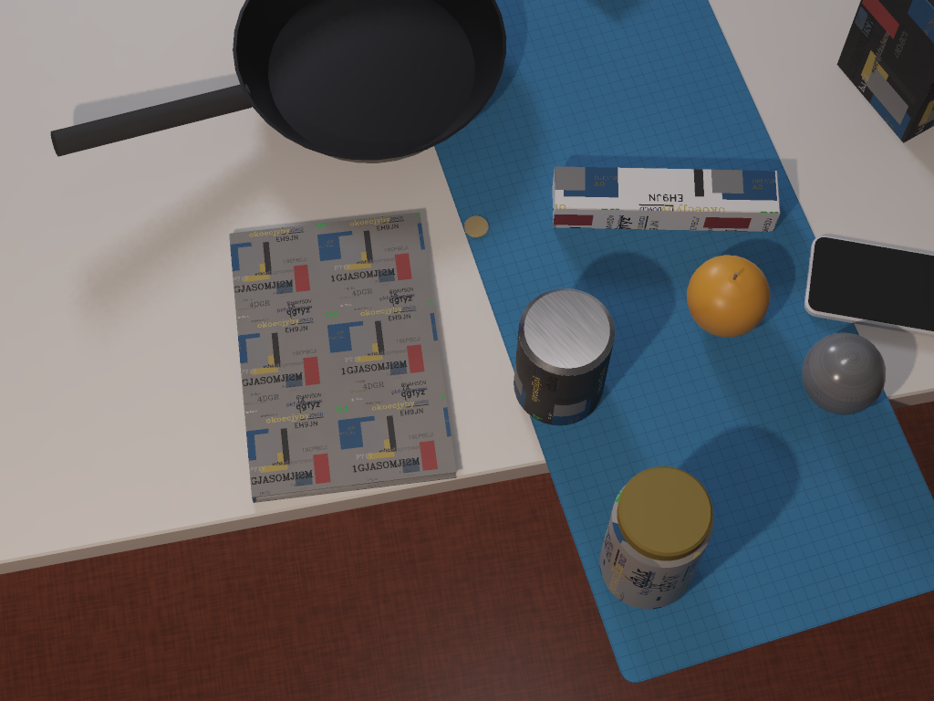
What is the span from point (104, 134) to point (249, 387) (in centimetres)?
24.9

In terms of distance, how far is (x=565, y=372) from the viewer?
4.175 feet

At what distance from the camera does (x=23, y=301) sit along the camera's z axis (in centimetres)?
141.3

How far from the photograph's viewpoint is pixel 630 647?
4.245ft

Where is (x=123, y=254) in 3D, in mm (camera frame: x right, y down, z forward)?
(-294, -82, 1433)

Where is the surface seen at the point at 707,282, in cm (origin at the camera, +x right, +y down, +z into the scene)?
(19.5, -5.5, 136.2)

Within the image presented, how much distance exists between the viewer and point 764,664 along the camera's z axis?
6.272ft

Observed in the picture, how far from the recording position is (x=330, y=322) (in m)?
1.393

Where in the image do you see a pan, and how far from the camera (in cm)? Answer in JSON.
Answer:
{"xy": [342, 77], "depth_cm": 150.4}

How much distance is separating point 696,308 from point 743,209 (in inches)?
4.21

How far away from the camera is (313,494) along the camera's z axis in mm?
1343

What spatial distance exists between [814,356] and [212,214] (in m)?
0.524

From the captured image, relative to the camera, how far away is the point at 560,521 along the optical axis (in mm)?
1980

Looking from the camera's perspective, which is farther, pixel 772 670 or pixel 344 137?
pixel 772 670

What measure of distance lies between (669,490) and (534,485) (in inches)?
31.41

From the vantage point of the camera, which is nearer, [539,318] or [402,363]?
[539,318]

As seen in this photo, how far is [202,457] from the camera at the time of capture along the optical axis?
1.356m

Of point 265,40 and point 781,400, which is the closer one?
point 781,400

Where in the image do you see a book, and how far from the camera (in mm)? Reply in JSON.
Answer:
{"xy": [339, 358], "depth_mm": 1380}
